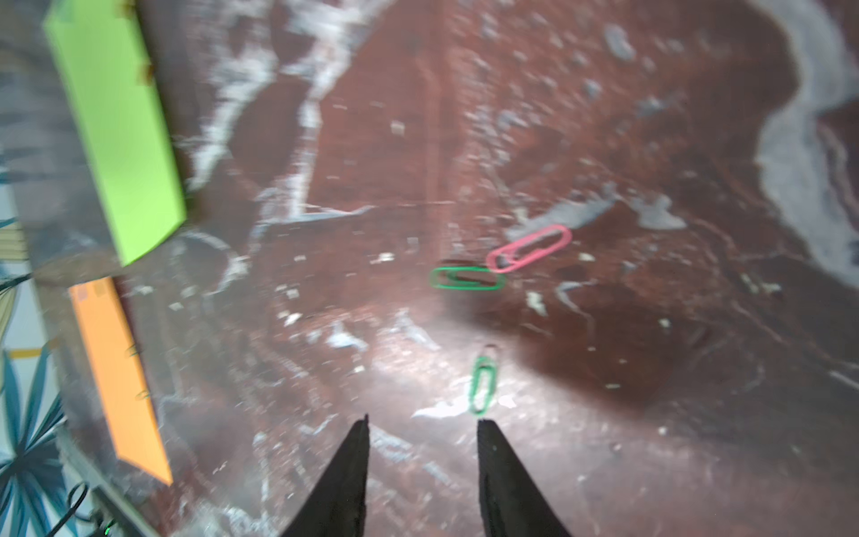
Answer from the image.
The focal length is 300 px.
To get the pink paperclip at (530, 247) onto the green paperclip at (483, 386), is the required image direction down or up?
down
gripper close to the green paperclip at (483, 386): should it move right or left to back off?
left
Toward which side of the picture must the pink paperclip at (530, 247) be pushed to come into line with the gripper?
left
